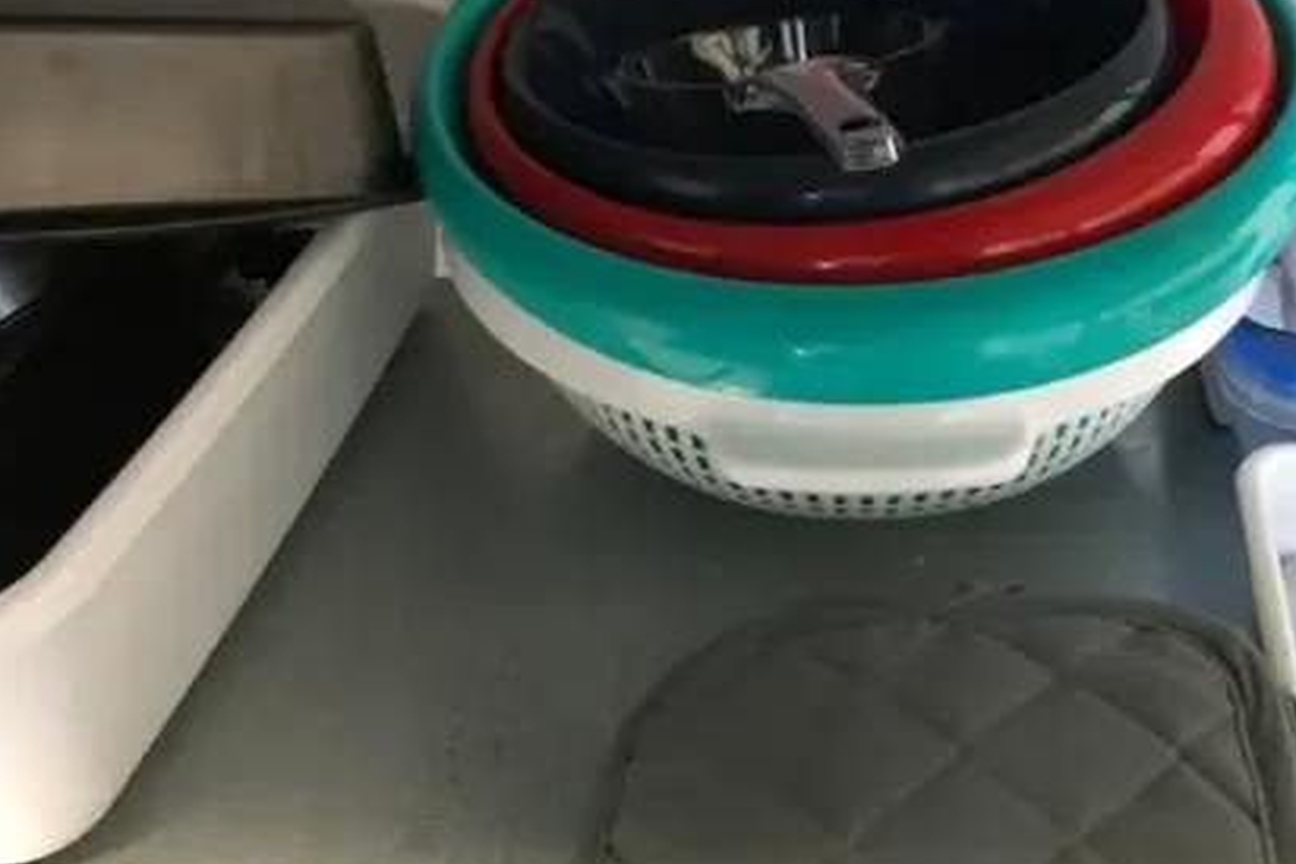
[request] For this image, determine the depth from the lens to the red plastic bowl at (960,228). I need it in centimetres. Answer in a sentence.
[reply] The range from the camera to the red plastic bowl at (960,228) is 85.1 cm.
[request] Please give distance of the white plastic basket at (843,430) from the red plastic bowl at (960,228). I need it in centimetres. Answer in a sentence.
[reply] Going straight from the white plastic basket at (843,430) to the red plastic bowl at (960,228) covers 7.1 cm.
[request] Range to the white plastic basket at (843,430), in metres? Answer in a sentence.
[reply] The estimated depth of the white plastic basket at (843,430) from the camera is 0.867 m.
